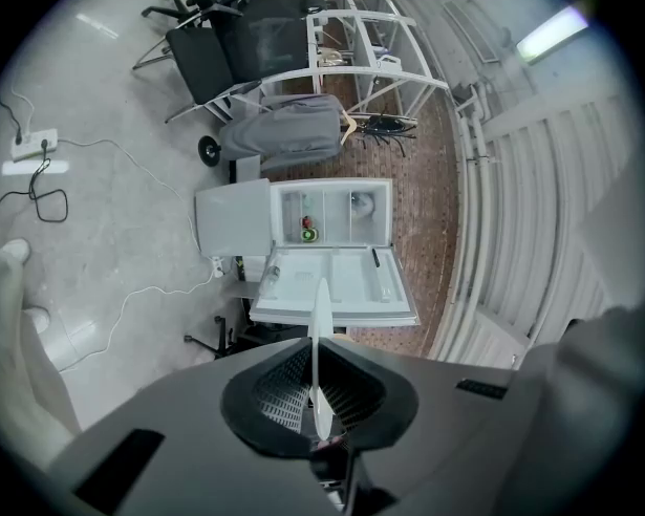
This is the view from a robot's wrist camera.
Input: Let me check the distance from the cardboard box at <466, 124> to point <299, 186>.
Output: I don't see any cardboard box in this image.
Input: the depth at point <213, 175>?
Output: Approx. 1.24 meters.
Input: Distance of the fridge at <324, 217> from the lens?
Output: Approx. 1.45 meters.
